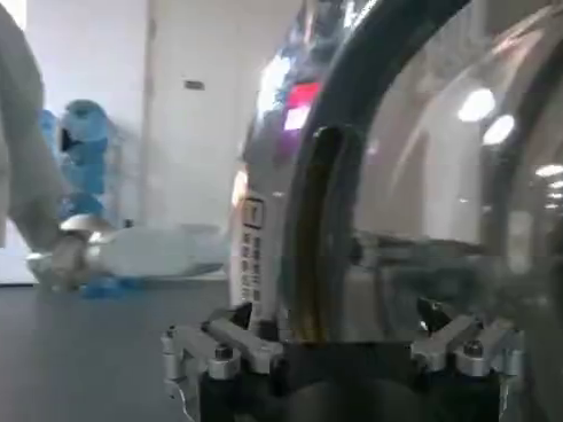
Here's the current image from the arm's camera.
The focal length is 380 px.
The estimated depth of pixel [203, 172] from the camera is 3.170 m.
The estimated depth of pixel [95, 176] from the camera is 2.755 m.
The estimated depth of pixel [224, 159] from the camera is 3.197 m.
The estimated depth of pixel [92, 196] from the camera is 2.740 m.
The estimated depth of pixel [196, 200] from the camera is 3.158 m.
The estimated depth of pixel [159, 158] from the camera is 3.120 m.
